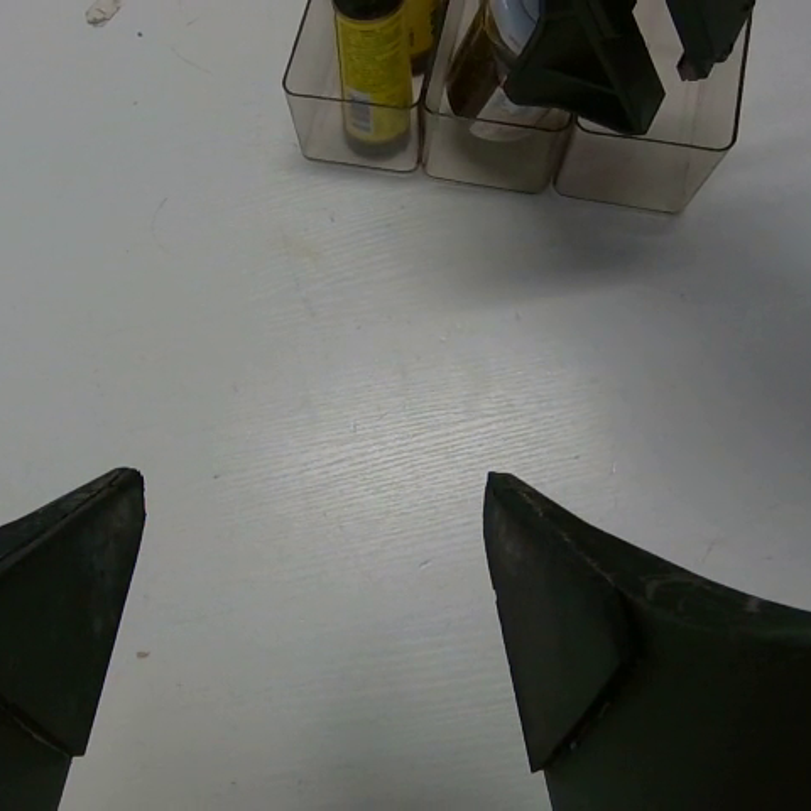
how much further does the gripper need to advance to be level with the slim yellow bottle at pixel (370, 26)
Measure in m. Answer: About 0.268 metres, forward only.
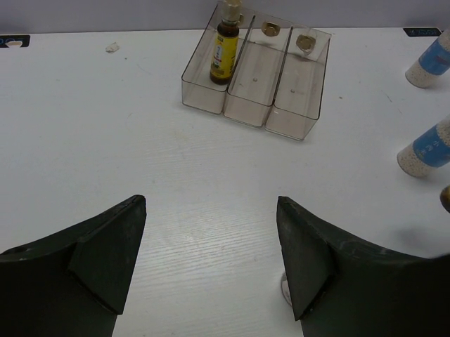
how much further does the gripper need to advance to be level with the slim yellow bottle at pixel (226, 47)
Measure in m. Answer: About 0.371 metres, forward only.
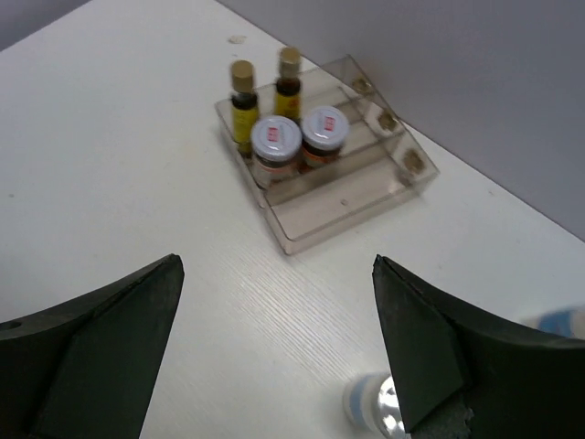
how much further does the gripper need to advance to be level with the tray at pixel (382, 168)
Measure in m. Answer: About 0.336 metres, forward only.
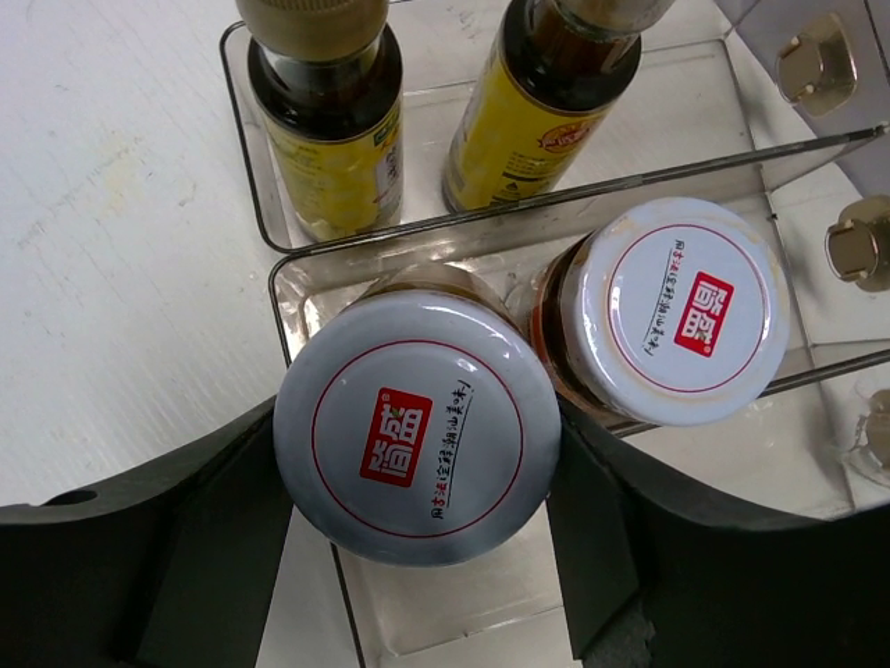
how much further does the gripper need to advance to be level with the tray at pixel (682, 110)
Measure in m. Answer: About 0.164 metres, forward only.
